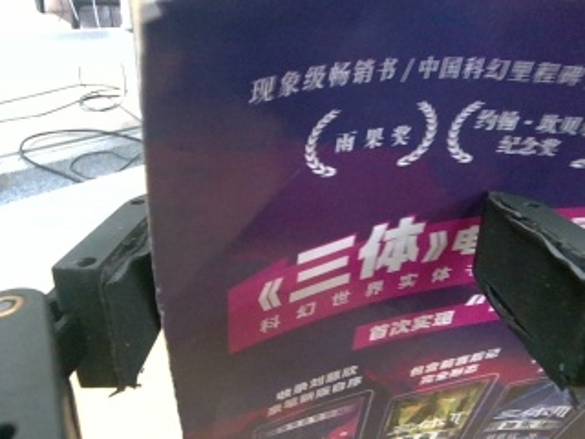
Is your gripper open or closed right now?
My gripper is open, with its fingers spread apart.
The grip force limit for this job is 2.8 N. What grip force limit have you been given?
The grip force limit is 2.8 N.
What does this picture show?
It shows a purple and pink item printed with Chinese text, seen up close between two black gripper fingers.
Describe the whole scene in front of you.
A dark purple printed item with Chinese text and bright pink bands fills most of the view, with black gripper fingers on either side. Behind it on the left are a pale surface and some loose black cables.
the depth at the cover @ column 375, row 165? (Unit: cm)
9.8 cm
